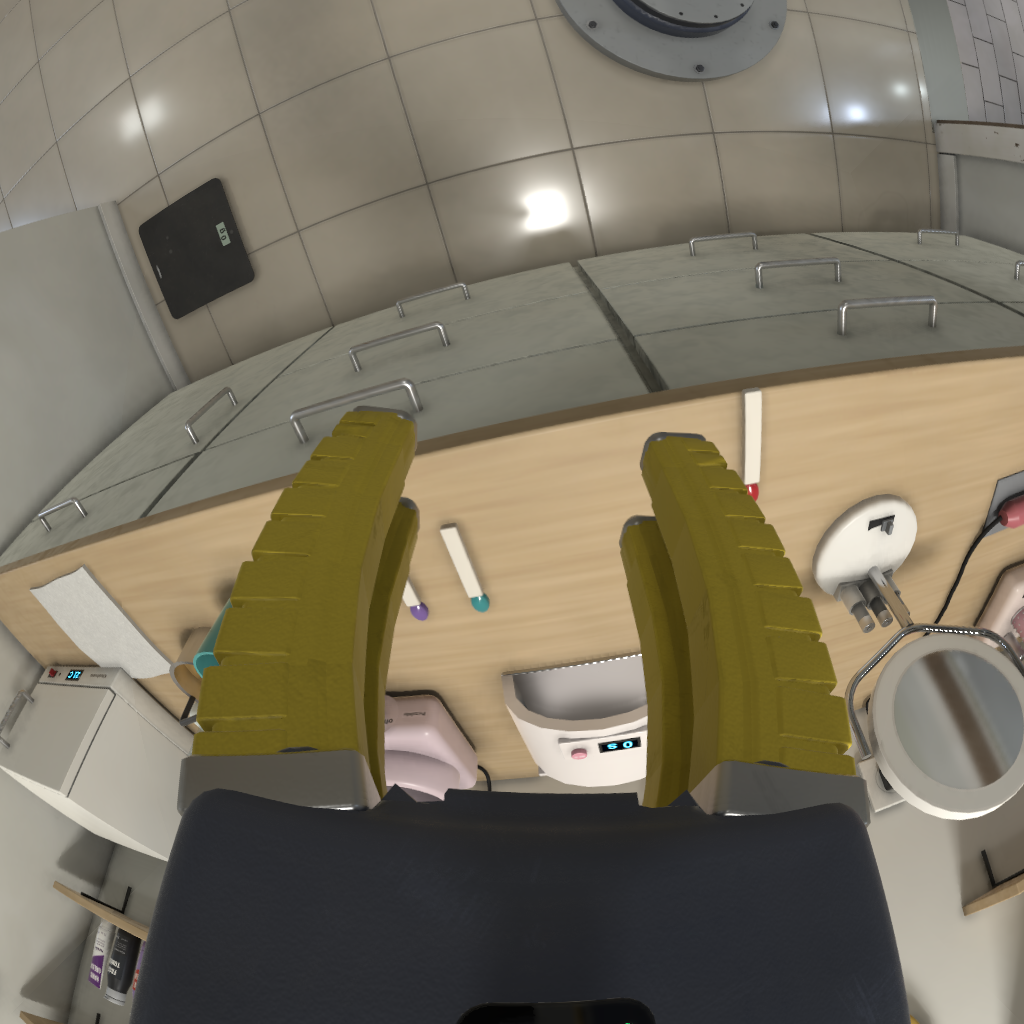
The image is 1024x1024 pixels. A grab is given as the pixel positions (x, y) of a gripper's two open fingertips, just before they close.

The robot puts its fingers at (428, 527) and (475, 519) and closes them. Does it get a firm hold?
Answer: No

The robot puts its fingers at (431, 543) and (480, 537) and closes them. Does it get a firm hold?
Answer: Yes

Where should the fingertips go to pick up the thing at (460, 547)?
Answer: [[447, 571], [487, 565]]

